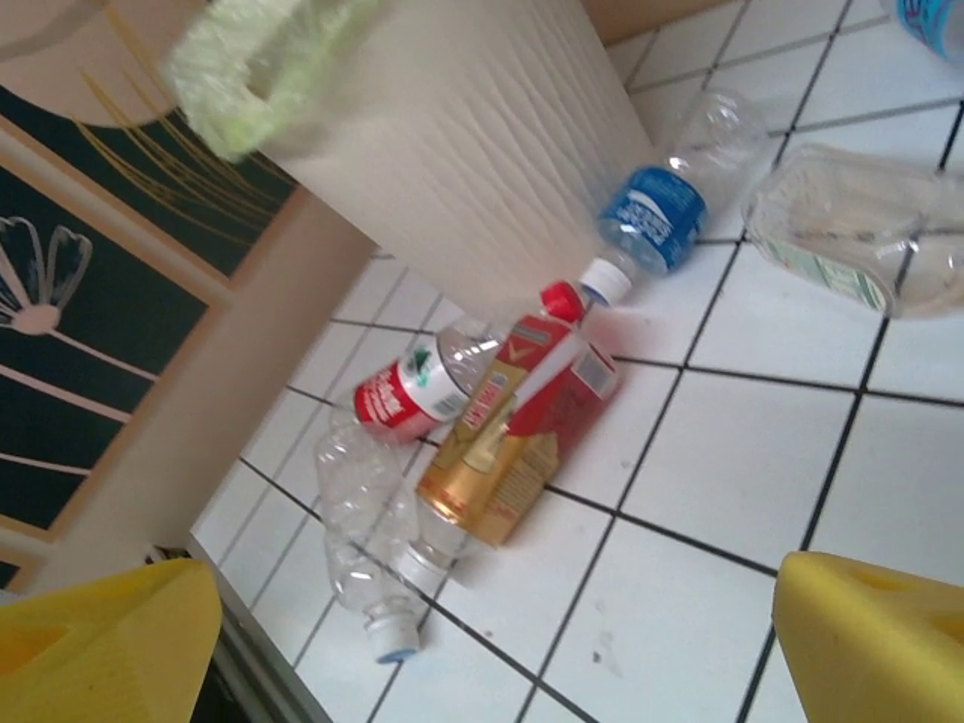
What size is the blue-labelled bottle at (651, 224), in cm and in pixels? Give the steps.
Real size ≈ 16.7 cm
Edges: (595, 297), (749, 100)
Size in pixels = √((749 - 595)² + (297 - 100)²) = 250 px
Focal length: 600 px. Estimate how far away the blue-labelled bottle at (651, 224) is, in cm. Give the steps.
Distance from the camera = focal length × real size / size in pixels = 600 × 16.7 / 250 = 40.1 cm
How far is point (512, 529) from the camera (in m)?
0.384
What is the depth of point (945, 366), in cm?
27.3
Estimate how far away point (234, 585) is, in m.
0.563
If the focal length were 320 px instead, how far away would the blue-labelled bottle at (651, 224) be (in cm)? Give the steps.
Distance from the camera = focal length × real size / size in pixels = 320 × 16.7 / 250 = 21.4 cm
